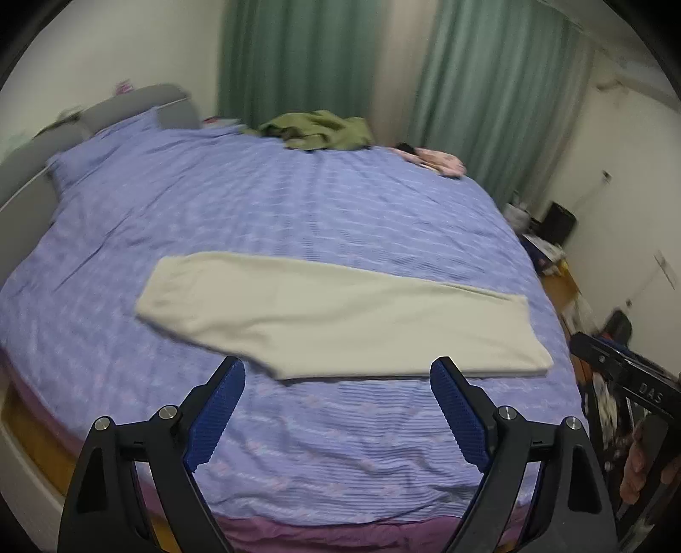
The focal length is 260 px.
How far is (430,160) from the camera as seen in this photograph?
4.226 feet

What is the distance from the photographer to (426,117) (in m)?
1.751

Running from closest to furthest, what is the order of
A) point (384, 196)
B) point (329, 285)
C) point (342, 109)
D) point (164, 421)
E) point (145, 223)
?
1. point (164, 421)
2. point (329, 285)
3. point (145, 223)
4. point (384, 196)
5. point (342, 109)

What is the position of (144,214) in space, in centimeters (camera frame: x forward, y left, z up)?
(63.0, 59.8, 23.3)

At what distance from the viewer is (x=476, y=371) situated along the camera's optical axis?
0.450m

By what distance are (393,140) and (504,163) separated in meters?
1.073

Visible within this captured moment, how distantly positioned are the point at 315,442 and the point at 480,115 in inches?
96.77

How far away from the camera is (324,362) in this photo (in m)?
0.411

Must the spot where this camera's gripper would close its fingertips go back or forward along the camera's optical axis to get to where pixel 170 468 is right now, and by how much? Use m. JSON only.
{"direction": "back", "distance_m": 0.084}

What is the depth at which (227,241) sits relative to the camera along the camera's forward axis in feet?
1.964

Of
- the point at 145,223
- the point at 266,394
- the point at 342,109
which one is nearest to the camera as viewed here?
the point at 266,394

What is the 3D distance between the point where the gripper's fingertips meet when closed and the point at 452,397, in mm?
62

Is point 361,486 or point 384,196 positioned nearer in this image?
point 361,486

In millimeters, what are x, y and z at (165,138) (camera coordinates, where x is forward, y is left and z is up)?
(840, 770, 677)

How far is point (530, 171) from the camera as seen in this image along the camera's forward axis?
184.3 centimetres

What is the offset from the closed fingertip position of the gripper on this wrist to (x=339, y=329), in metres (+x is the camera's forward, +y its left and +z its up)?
(0.339, -0.004, -0.037)

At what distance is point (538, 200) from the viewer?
1.994 metres

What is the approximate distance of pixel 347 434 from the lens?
0.354 meters

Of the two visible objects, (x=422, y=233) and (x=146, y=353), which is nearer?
(x=146, y=353)

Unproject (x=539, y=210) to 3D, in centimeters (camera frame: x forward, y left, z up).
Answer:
(205.5, -213.1, 82.8)

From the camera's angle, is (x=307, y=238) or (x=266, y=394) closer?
(x=266, y=394)

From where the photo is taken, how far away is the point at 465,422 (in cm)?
7.6

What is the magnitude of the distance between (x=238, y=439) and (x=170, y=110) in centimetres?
170.6

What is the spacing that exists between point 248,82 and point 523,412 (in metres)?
2.656

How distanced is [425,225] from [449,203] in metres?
0.301

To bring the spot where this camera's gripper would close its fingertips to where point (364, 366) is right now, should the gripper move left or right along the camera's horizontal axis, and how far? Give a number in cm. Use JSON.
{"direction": "right", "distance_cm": 4.5}

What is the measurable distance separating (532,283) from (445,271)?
1.304 feet
